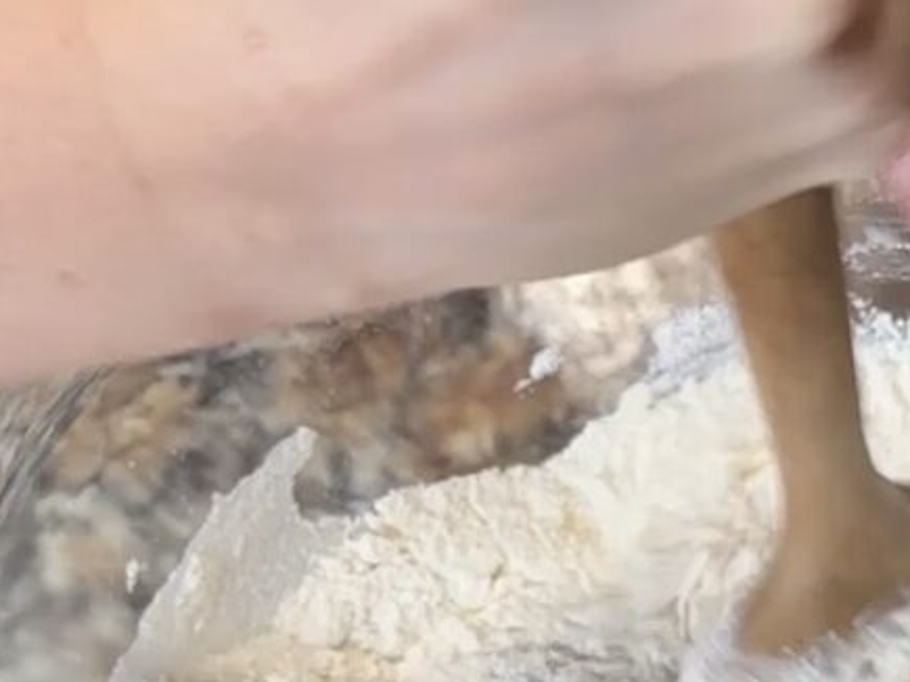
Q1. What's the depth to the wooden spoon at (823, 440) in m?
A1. 0.592 meters

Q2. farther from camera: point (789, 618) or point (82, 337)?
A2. point (789, 618)

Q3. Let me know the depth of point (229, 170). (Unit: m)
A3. 0.457 meters

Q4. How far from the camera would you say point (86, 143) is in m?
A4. 0.466 meters

